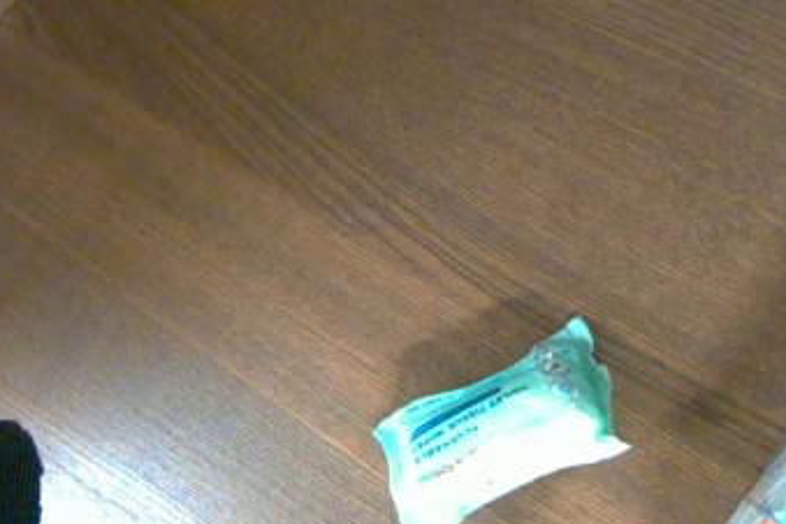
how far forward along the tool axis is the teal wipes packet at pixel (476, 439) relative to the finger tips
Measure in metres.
about 0.190 metres

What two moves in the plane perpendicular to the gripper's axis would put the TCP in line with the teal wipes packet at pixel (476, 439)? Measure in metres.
right by 0.007 metres, down by 0.179 metres

